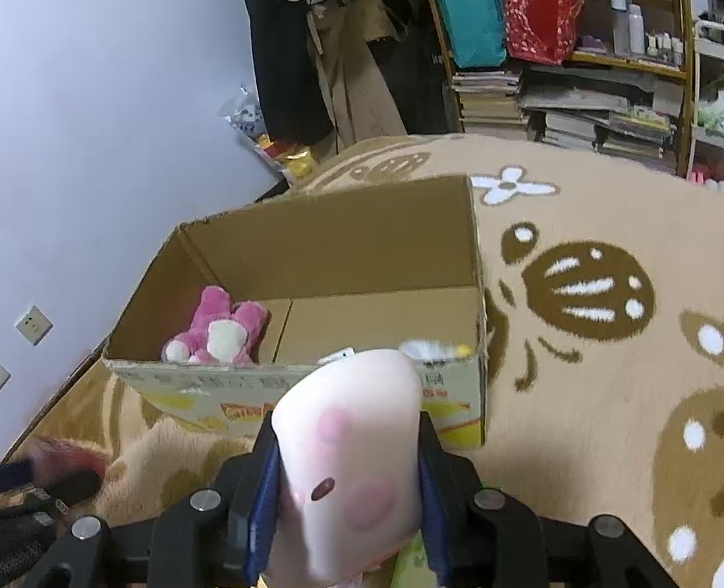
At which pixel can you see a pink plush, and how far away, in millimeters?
[216,337], 309 millimeters

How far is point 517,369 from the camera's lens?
273mm

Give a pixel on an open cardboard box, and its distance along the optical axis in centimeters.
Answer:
(321, 251), 32.5 centimeters

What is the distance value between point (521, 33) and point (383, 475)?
3.420 feet

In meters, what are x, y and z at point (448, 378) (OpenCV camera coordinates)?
(0.039, 0.038, 0.177)

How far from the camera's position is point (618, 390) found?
0.234 m

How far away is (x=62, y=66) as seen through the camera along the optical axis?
28.43 inches

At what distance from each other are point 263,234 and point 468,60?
924mm

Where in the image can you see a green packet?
[429, 587]

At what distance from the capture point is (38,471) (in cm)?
16.1

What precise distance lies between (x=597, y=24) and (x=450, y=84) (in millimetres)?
484

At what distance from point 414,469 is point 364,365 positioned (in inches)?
1.18

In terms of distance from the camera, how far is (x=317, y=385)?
10.1cm

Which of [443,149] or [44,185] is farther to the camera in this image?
[44,185]

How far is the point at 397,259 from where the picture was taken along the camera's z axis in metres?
0.319

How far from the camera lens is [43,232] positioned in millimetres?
835

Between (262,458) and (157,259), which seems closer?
(262,458)

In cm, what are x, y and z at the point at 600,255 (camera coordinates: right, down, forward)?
(21.5, -3.8, 32.1)

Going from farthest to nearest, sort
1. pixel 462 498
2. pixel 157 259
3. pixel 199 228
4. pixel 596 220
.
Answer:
pixel 596 220
pixel 199 228
pixel 157 259
pixel 462 498

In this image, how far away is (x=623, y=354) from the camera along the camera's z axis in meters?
0.251
